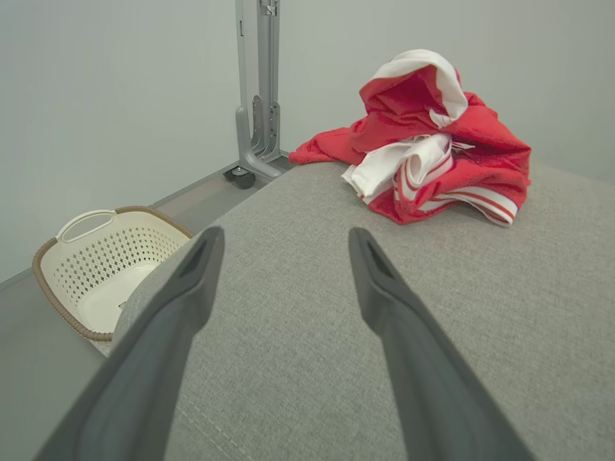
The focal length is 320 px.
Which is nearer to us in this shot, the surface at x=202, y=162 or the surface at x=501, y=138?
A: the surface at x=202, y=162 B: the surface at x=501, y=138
B: the surface at x=501, y=138
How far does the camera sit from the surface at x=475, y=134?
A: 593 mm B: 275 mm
B: 275 mm
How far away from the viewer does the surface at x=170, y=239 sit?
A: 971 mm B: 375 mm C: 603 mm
C: 603 mm
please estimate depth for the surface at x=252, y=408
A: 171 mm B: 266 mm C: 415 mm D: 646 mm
A: 171 mm
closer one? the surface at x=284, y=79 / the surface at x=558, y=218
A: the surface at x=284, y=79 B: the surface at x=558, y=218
B: the surface at x=558, y=218
